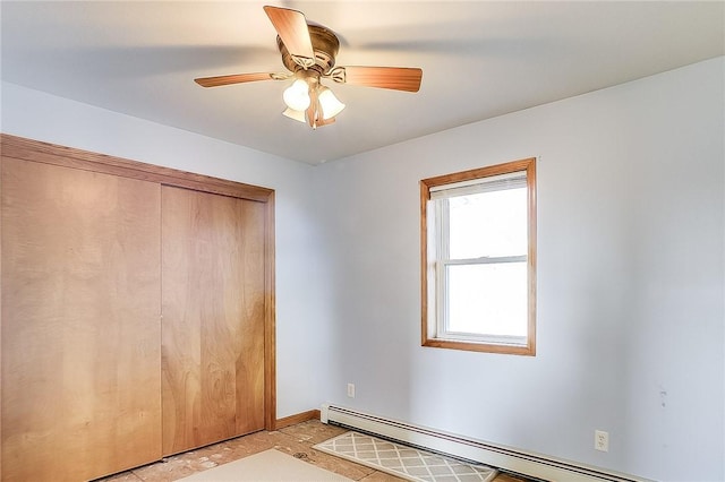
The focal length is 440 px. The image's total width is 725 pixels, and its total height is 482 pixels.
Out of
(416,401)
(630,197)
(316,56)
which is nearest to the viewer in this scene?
(316,56)

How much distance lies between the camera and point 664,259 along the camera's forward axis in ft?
7.84

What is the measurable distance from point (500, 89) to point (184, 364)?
2887mm

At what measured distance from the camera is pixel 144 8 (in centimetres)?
185

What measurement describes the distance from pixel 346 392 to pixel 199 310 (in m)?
1.45

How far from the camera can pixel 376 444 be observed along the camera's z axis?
3379 millimetres

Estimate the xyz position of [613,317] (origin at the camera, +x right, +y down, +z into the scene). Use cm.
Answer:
(145, 44, 254)

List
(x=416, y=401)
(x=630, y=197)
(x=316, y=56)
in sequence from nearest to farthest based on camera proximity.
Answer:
(x=316, y=56) → (x=630, y=197) → (x=416, y=401)

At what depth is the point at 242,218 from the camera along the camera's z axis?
371 centimetres

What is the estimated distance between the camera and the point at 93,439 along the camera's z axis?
2771 millimetres

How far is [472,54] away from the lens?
223 cm

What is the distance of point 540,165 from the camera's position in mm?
2875

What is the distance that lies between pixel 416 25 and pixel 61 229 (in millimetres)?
2384

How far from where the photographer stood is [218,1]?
1801 mm

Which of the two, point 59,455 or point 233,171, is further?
point 233,171

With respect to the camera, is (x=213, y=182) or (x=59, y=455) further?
(x=213, y=182)

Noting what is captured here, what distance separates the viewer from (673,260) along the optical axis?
2363mm

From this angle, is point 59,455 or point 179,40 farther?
point 59,455

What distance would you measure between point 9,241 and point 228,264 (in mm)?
1431

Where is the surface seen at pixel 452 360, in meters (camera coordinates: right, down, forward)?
(0.66, 0.87, 3.21)

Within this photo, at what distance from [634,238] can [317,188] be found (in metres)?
2.69

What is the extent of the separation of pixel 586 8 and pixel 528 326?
1.83 m

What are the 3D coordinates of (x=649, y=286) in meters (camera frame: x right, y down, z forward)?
(1.58, 0.25, 2.43)
